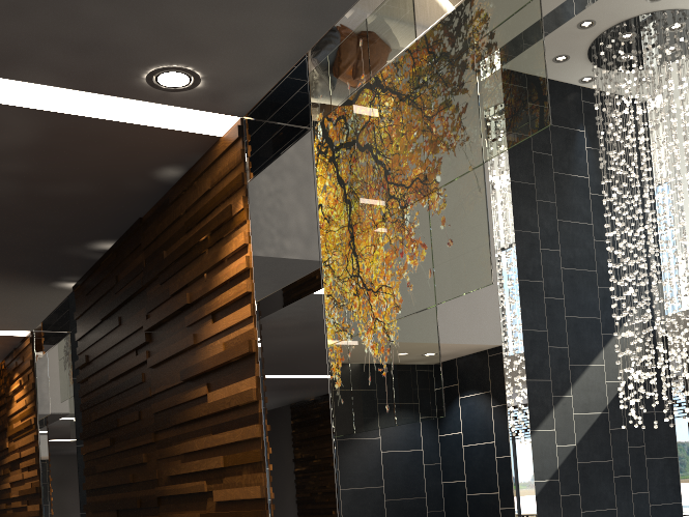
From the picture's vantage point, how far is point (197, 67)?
129 inches

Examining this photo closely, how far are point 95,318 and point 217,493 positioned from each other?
7.02 feet

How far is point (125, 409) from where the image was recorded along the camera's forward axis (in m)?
4.93

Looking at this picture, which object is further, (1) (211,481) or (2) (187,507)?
(2) (187,507)

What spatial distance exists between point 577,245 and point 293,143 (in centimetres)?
743

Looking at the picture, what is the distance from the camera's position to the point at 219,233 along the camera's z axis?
3804 mm

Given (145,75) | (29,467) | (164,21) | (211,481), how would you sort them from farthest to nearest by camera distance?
(29,467)
(211,481)
(145,75)
(164,21)

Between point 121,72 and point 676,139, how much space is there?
749 centimetres

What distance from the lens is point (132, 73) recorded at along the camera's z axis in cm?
329

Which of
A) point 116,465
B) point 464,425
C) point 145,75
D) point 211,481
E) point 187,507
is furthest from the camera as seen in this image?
point 464,425

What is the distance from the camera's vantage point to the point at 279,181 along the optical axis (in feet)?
12.1

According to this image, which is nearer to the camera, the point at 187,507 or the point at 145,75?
the point at 145,75

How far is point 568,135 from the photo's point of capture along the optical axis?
11.0 metres

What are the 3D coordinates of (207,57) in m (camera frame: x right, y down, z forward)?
(-0.46, -0.65, 3.22)

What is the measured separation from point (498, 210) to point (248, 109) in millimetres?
6824

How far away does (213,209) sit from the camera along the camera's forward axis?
12.7 ft

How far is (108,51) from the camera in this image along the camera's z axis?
10.3ft

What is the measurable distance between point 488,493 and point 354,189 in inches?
214

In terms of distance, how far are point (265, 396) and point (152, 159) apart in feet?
4.05

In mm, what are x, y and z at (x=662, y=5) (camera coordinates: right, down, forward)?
(3172, -2448, 9612)

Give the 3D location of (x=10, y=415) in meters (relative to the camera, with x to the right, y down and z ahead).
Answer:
(-3.06, 1.43, 8.10)

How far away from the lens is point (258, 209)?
11.9 ft

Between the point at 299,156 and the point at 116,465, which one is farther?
the point at 116,465
